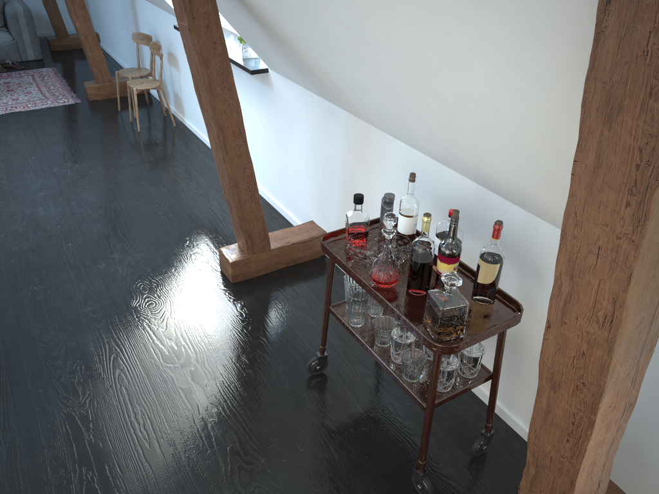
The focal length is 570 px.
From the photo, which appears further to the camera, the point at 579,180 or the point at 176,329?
the point at 176,329

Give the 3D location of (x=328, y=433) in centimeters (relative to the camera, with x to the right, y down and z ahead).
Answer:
(0, 77, 236)

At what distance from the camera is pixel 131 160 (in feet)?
15.0

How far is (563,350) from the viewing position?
116cm

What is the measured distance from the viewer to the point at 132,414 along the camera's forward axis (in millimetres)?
2417

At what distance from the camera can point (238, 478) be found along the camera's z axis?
2172 mm

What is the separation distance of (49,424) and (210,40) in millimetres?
1767

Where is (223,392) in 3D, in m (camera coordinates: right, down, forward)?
(-0.47, 0.65, 2.53)

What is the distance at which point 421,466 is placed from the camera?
206 centimetres

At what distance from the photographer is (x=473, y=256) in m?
2.33

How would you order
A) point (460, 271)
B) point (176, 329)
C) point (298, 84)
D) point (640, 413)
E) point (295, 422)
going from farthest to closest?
1. point (298, 84)
2. point (176, 329)
3. point (295, 422)
4. point (460, 271)
5. point (640, 413)

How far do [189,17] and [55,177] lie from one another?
2.43m

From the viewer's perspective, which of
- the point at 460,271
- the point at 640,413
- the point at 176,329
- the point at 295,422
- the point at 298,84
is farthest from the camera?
the point at 298,84

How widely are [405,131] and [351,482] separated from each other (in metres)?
1.40

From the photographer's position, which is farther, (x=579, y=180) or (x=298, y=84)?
(x=298, y=84)

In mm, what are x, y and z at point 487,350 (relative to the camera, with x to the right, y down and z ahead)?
(669, 438, 2418)

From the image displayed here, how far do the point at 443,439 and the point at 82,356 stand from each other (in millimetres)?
1697

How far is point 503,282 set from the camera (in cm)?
222

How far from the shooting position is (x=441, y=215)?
2.44 metres

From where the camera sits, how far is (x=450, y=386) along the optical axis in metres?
2.02

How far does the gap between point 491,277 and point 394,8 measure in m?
0.92

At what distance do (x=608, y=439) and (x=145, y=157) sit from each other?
13.5ft

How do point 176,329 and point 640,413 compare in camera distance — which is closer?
point 640,413
